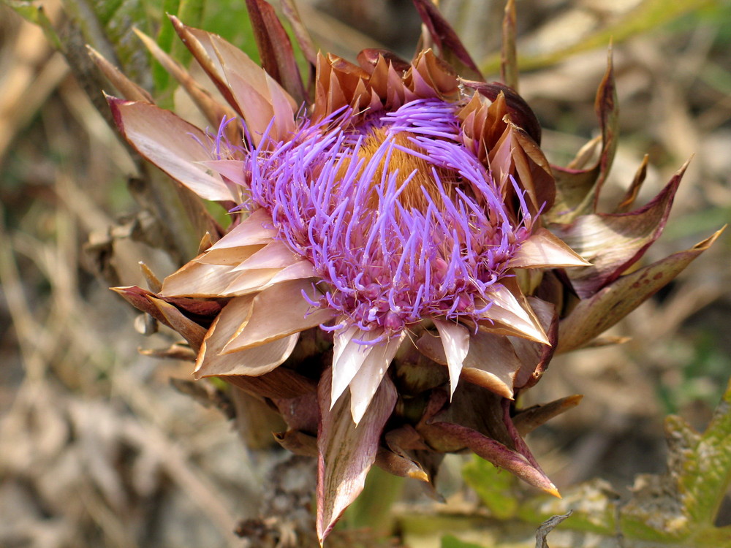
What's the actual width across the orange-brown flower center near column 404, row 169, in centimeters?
2.1 cm
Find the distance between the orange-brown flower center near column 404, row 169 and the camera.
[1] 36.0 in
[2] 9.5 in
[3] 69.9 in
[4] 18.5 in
2
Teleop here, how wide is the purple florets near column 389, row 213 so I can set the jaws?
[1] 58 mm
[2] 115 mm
1
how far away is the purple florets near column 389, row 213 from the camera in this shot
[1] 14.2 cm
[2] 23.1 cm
2
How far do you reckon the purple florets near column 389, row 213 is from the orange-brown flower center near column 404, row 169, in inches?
0.6 in
